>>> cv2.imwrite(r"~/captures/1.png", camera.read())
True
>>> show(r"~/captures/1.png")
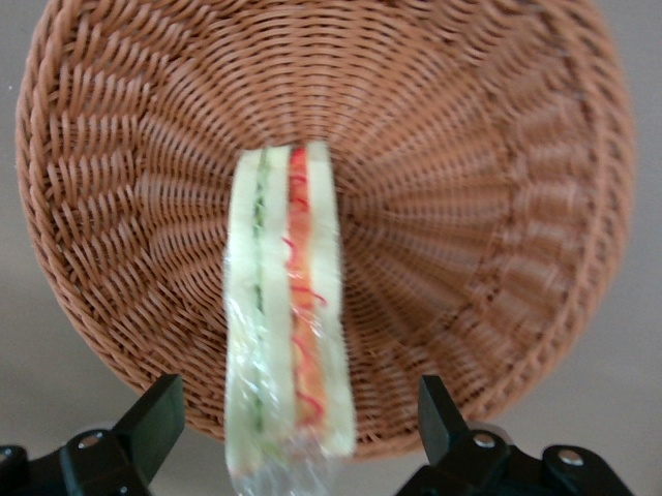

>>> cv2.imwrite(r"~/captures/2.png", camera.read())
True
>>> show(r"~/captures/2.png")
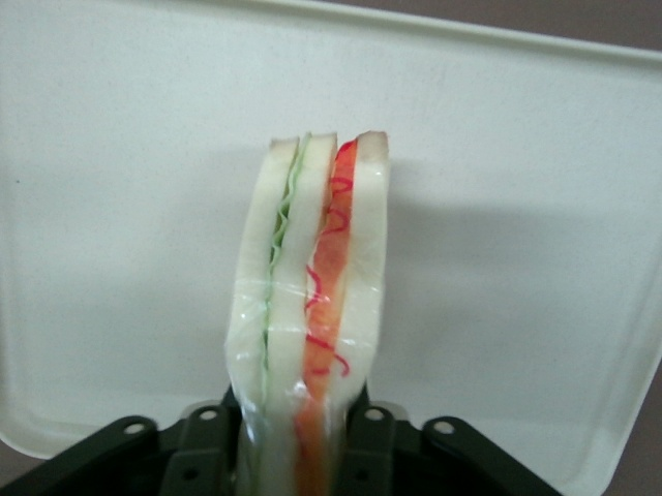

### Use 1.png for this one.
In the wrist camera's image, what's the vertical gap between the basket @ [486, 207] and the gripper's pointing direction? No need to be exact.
The basket @ [486, 207] is 7 cm up.

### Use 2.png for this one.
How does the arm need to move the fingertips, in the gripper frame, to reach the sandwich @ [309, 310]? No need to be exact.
0 cm right, 4 cm up and 4 cm back in the gripper frame.

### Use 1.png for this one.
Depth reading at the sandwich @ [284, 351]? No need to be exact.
The sandwich @ [284, 351] sits about 16 cm away.

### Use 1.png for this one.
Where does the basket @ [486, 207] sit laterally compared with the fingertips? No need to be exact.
10 cm right, roughly.

